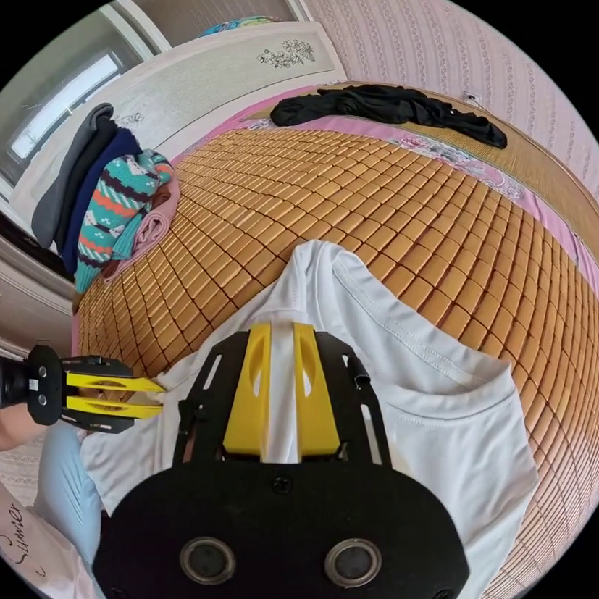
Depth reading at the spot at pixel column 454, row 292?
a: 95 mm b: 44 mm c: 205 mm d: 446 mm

c

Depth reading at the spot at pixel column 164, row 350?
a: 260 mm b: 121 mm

a

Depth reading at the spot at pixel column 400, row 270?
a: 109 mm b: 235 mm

b

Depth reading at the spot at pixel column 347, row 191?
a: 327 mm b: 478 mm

a

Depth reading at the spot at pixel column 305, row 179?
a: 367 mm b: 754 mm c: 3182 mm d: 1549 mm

a

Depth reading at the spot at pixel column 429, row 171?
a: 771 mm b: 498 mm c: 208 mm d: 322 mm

d

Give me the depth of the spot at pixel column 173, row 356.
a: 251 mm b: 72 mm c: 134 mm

a

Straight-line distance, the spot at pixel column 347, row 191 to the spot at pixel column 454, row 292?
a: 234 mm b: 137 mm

a

